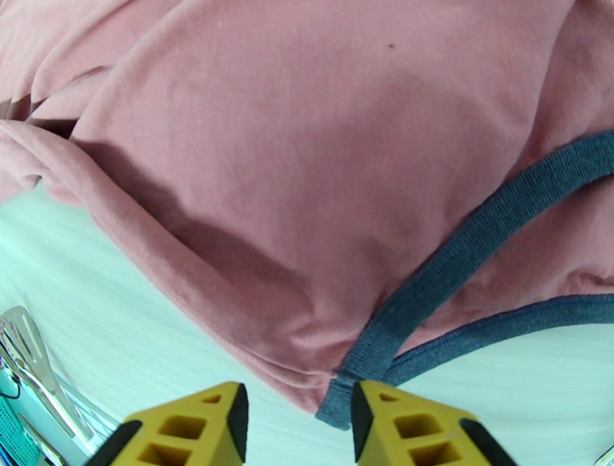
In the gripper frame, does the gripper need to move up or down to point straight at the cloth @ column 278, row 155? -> up
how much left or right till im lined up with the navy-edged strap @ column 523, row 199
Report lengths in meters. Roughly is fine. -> right: 0.08 meters
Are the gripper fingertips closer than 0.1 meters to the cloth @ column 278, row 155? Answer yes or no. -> yes
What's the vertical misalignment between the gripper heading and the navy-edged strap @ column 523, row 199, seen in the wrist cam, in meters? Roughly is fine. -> up: 0.05 meters
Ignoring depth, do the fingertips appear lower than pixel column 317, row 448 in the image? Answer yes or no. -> no
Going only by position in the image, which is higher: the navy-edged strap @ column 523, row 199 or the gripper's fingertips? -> the navy-edged strap @ column 523, row 199
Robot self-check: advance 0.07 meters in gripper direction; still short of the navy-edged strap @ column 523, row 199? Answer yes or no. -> no
